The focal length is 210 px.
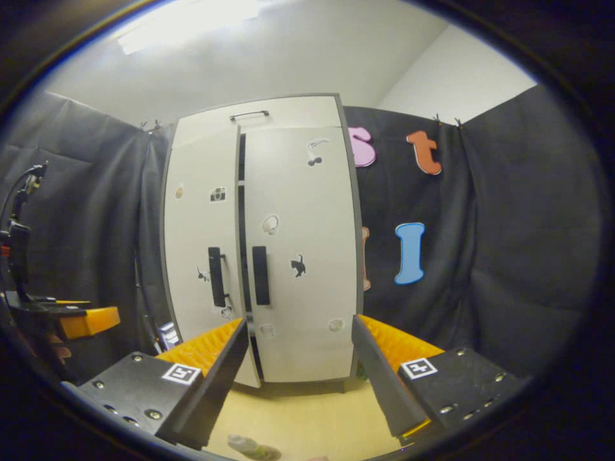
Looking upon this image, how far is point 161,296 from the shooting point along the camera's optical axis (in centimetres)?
81.4

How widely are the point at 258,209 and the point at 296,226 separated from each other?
0.288ft

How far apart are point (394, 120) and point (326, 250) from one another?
0.97m

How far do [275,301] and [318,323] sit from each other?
0.10 m

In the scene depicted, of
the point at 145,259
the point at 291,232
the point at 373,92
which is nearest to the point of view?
the point at 291,232

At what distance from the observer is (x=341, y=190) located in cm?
42.1

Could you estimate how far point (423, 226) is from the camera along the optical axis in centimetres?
88.8

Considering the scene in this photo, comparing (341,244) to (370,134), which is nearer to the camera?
(341,244)

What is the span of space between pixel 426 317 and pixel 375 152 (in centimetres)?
100.1

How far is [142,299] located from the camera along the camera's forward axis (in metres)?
0.80

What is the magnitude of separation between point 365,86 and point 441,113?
4.121 ft

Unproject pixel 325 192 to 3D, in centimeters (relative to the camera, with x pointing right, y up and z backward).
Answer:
(3.7, 9.0, -41.9)

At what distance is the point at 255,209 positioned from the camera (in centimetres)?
40.3

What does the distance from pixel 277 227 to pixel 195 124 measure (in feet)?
1.66

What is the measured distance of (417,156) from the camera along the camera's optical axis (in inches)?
34.76

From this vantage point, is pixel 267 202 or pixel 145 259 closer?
pixel 267 202

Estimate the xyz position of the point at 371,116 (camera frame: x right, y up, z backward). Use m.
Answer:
(0.341, 0.675, -0.883)

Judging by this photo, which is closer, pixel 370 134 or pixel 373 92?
pixel 370 134

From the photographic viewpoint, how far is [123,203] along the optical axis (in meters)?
0.71

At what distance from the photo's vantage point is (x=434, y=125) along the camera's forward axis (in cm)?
89.5

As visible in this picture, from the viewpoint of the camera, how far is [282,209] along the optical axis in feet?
1.34

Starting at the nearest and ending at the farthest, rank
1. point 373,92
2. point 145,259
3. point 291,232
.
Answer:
point 291,232 → point 145,259 → point 373,92

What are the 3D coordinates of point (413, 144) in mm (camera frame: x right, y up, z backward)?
(558, 509, -884)
